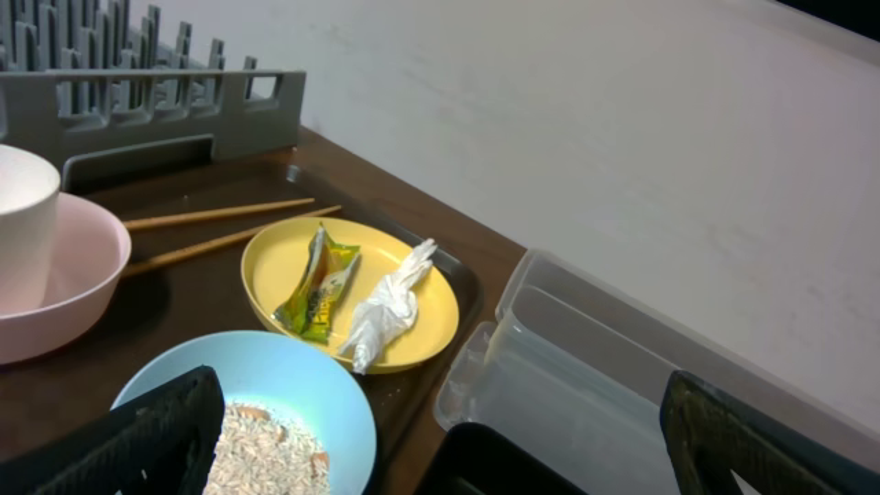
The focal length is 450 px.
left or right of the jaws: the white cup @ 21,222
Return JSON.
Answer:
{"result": "left"}
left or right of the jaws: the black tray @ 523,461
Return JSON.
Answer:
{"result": "right"}
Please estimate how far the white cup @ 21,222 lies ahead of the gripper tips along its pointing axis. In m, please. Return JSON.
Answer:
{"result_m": 0.120}
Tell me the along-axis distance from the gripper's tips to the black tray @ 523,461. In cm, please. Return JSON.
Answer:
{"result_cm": 11.6}
